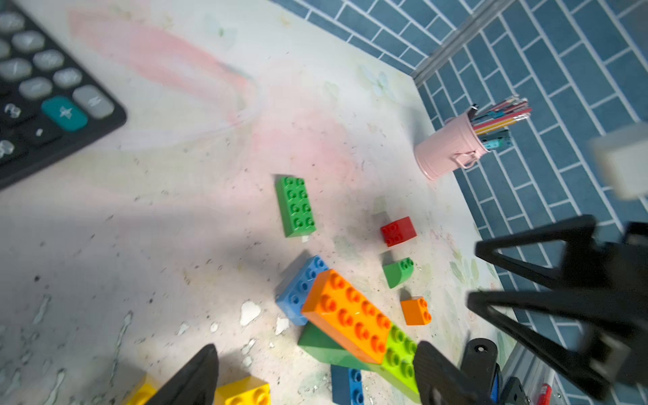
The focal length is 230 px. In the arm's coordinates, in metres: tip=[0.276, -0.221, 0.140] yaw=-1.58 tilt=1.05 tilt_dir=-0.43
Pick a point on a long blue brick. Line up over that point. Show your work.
Long blue brick: at (291, 300)
Going straight down, the gripper lands at: (227, 339)
Gap right in the picture ≈ 0.048 m
Gap up in the picture ≈ 0.030 m
Picture right, in the arm's axes = (cos(yaw), sin(yaw)) = (cos(-1.58), sin(-1.58)) = (-0.009, -1.000)
Picture up, in the arm's axes = (-sin(yaw), cos(yaw)) = (1.000, -0.009)
Move = gap right · picture right + gap up · picture up = 0.048 · (-0.009, -1.000) + 0.030 · (1.000, -0.009) = (0.030, -0.048) m
Goal = tip + move = (0.276, -0.221) + (0.030, -0.048) = (0.306, -0.269) m
Length of the move = √(0.030² + (-0.048)²) = 0.057 m
Already lined up (within 0.02 m)? 0.057 ≥ 0.02, so no
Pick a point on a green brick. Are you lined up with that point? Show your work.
Green brick: at (291, 187)
Going straight down, the gripper lands at: (227, 339)
Gap right in the picture ≈ 0.043 m
Gap up in the picture ≈ 0.145 m
Picture right, in the arm's axes = (cos(yaw), sin(yaw)) = (cos(-1.58), sin(-1.58)) = (-0.009, -1.000)
Picture up, in the arm's axes = (-sin(yaw), cos(yaw)) = (1.000, -0.009)
Move = gap right · picture right + gap up · picture up = 0.043 · (-0.009, -1.000) + 0.145 · (1.000, -0.009) = (0.145, -0.044) m
Goal = tip + move = (0.276, -0.221) + (0.145, -0.044) = (0.421, -0.265) m
Length of the move = √(0.145² + (-0.044)²) = 0.152 m
Lined up (within 0.02 m)? 0.152 ≥ 0.02, so no
